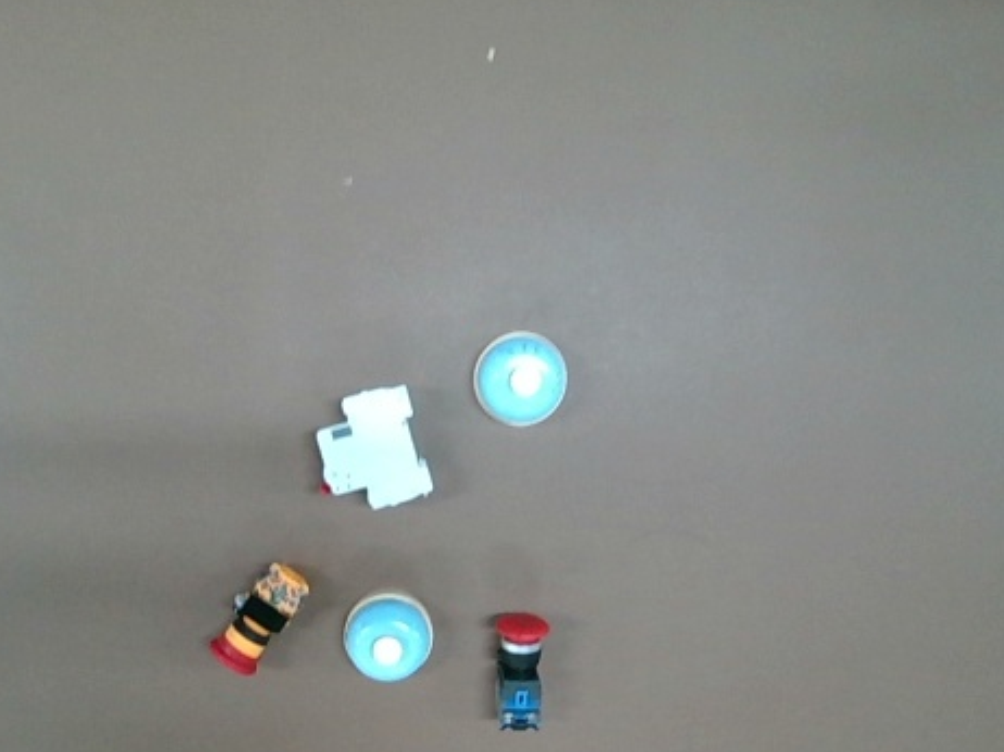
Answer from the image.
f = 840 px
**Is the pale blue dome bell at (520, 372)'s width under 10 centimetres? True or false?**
true

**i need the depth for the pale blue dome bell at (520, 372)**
~55.5 centimetres

